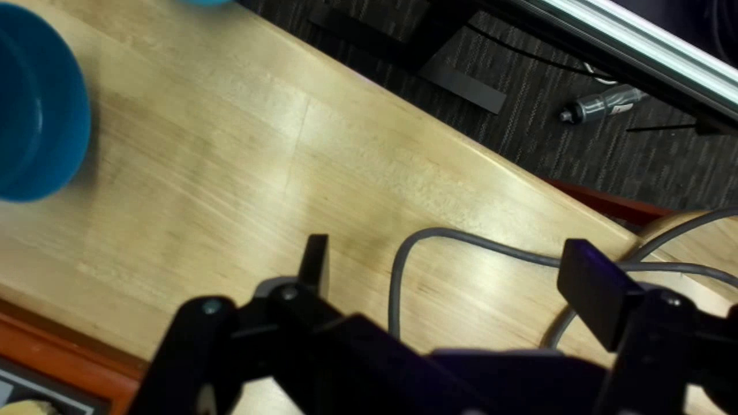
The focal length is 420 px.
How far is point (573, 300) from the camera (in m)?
0.150
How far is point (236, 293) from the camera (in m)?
0.263
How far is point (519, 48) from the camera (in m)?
1.147
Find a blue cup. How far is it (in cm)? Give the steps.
Location: (71, 115)
Opposite edges: (45, 21), (45, 196)
Apparent span = 196 - 21 = 175 px
Real span ~ 8.5 cm
Depth = focal length * real span / apparent span = 420 * 8.5 / 175 = 20.4 cm
